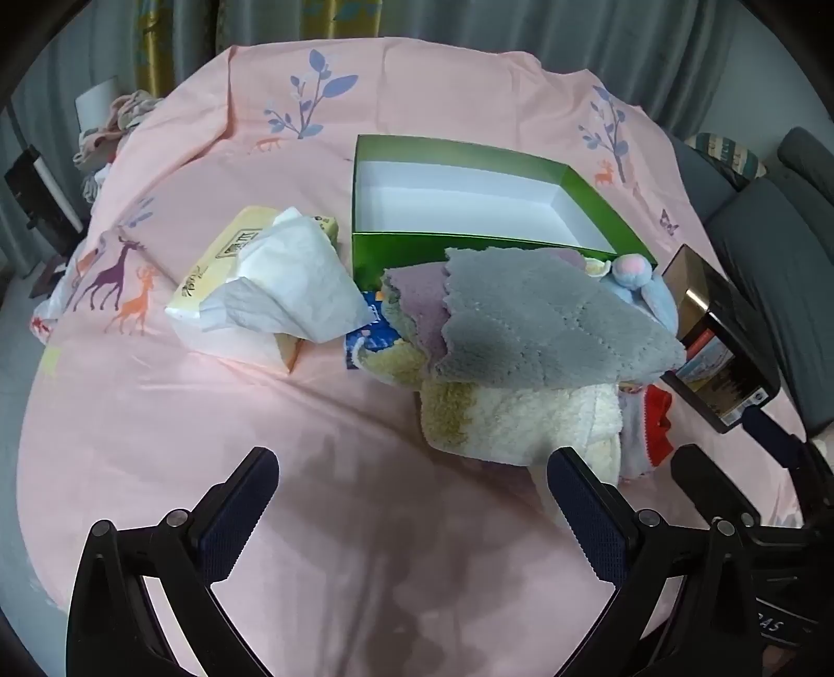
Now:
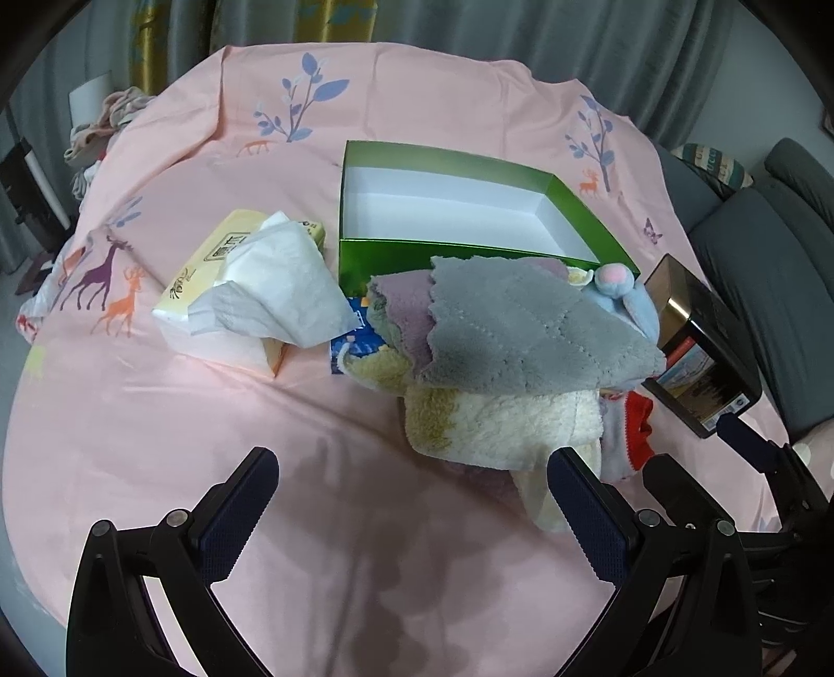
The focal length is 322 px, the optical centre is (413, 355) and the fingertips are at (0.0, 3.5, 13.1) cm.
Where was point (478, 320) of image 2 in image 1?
[495, 312]
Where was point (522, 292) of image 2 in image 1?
[539, 284]
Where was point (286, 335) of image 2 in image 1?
[300, 330]
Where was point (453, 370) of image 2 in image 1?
[469, 363]
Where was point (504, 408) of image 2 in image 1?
[522, 402]
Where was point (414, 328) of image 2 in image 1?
[429, 321]
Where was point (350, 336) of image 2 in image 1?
[364, 330]
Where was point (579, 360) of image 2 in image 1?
[599, 352]
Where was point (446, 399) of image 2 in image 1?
[463, 394]
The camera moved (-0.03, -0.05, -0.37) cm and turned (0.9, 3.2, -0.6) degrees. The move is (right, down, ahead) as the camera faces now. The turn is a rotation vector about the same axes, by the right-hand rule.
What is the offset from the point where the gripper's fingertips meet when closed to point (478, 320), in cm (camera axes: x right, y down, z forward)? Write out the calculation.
Match in image 1: (495, 312)
Lens distortion: small
With the camera's turn undone = (495, 312) rotated by (-0.9, -3.2, 0.6) degrees = (476, 318)
Disparity in x = 476 - 478 = -2 px, too small to triangulate
Estimated depth ~ 12.8 cm
Right of the camera = (x - centre x) * depth / focal length = (478 - 413) * 12.8 / 322 = 2.6 cm
Down from the camera = (y - centre y) * depth / focal length = (320 - 355) * 12.8 / 322 = -1.4 cm
From the fingertips = (right, down, depth) - fingertips = (2.6, -1.4, 12.8) - (0.0, 3.5, 13.1) = (2.6, -4.9, -0.3) cm
Between the fingers? no
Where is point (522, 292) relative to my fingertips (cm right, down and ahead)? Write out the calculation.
Match in image 1: (539, 284)
Lens distortion: small
With the camera's turn undone = (539, 284) rotated by (-0.9, -3.2, 0.6) degrees = (519, 292)
Disparity in x = 519 - 522 = -3 px, too small to triangulate
Estimated depth ~ 14.6 cm
Right of the camera ~ 5.2 cm
Down from the camera ~ -3.0 cm
From the fingertips = (right, down, depth) - fingertips = (5.2, -3.0, 14.6) - (0.0, 3.5, 13.1) = (5.2, -6.5, 1.5) cm
Between the fingers? no
